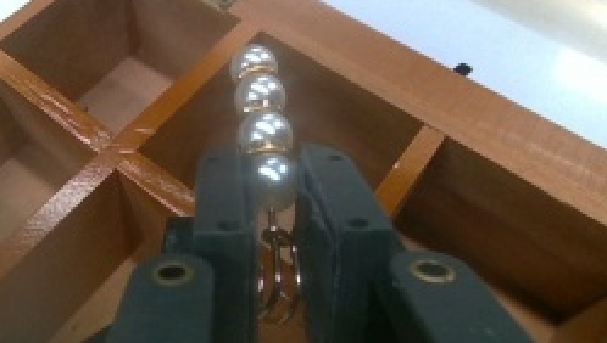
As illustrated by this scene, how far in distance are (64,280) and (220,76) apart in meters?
0.076

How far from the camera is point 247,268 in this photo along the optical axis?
0.245 ft

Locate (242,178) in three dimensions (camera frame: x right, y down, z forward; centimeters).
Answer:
(-1.1, 0.1, 8.9)

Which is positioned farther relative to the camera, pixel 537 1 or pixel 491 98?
pixel 537 1

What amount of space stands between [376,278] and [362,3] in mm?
191

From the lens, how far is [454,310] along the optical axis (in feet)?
0.213

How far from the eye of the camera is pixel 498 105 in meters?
0.162

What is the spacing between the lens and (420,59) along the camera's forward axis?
169 mm

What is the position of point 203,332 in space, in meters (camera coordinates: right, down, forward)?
(-0.011, 0.018, 0.058)

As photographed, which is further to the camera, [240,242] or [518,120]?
[518,120]

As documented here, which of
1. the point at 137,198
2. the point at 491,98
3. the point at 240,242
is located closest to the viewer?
the point at 240,242

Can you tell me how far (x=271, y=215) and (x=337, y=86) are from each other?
7.8 centimetres

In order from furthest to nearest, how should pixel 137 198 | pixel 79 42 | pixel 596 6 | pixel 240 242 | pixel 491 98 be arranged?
pixel 596 6 > pixel 79 42 > pixel 491 98 > pixel 137 198 > pixel 240 242

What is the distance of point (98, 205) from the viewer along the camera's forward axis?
138 mm

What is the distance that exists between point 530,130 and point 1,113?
16.8 centimetres

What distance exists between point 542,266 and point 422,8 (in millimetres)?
129

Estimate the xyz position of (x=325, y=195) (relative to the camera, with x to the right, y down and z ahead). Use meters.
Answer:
(0.003, 0.004, 0.084)

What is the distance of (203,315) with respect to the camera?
0.198 feet

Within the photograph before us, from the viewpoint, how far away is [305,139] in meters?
0.189

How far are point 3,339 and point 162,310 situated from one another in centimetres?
10.2

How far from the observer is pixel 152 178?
134 millimetres

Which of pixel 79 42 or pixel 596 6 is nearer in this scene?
pixel 79 42

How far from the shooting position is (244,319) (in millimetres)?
76
